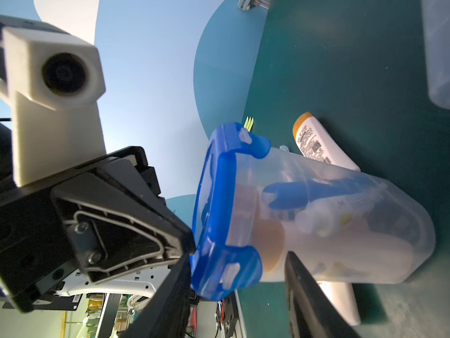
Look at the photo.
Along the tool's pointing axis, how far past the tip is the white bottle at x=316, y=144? About 13.4 cm.
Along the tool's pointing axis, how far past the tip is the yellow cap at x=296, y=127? About 19.3 cm.
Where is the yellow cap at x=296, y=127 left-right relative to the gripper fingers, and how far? My estimate is 8.5 cm to the right.
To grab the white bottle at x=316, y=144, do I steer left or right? Right, no doubt.
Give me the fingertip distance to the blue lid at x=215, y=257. The gap is 1.7 cm.
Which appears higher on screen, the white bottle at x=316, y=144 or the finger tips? The white bottle at x=316, y=144 is higher in the image.
